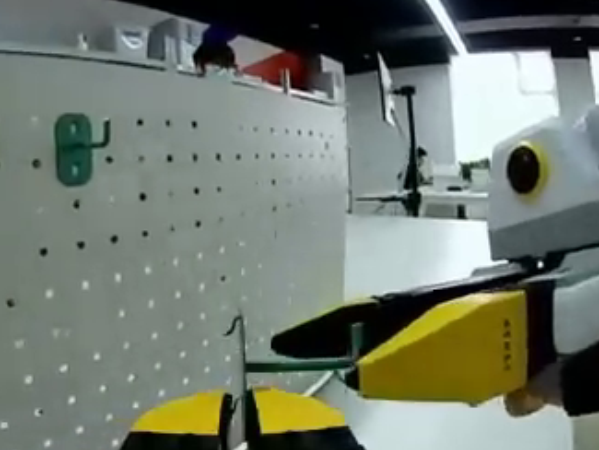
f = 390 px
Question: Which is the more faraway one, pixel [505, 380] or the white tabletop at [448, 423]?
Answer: The white tabletop at [448, 423] lies farther out.

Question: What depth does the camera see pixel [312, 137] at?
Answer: Somewhere near 44.5 cm.

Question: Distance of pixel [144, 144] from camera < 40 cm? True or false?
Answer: true

